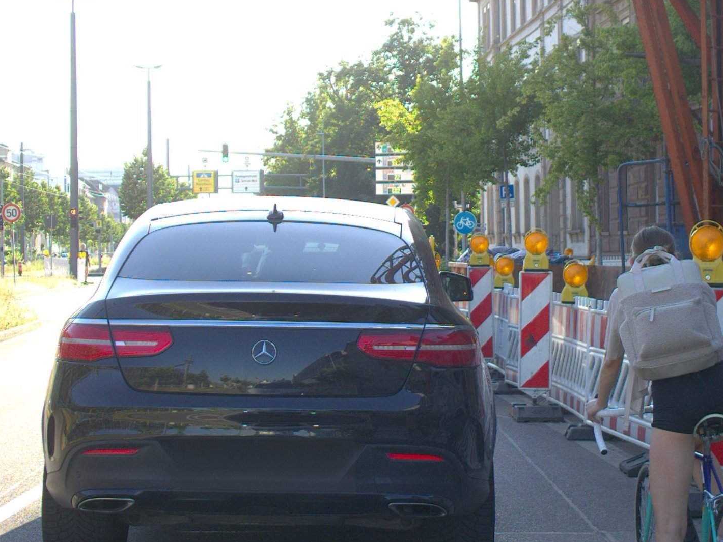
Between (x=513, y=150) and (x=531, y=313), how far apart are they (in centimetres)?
2643

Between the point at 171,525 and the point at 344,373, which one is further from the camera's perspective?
the point at 171,525

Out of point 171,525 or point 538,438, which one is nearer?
point 171,525

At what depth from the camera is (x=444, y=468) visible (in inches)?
277

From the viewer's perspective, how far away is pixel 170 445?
22.9 ft

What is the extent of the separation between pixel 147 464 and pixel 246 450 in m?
0.41

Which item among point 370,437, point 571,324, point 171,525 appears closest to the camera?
point 370,437

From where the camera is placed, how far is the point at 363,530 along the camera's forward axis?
7902 millimetres

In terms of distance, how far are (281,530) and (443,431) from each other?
869 millimetres

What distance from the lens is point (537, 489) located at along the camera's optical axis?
11035 mm

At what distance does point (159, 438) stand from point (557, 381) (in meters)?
8.67

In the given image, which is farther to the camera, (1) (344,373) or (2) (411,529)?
(2) (411,529)

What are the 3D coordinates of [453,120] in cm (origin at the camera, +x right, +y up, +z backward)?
(281, 458, -5338)

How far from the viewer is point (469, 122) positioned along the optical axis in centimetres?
4390

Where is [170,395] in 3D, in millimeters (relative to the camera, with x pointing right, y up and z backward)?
(-768, -500, -7024)

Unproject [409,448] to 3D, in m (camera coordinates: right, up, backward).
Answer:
(0.19, -0.72, -7.10)

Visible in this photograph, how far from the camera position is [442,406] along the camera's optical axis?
7131 millimetres

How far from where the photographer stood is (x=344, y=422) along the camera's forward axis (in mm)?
6980

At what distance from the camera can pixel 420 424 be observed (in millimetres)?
7044

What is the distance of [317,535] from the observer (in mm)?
7653

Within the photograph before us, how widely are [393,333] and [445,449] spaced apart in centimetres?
51

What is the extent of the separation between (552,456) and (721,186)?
12.3ft

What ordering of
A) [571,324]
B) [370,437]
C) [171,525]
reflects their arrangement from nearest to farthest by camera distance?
[370,437]
[171,525]
[571,324]
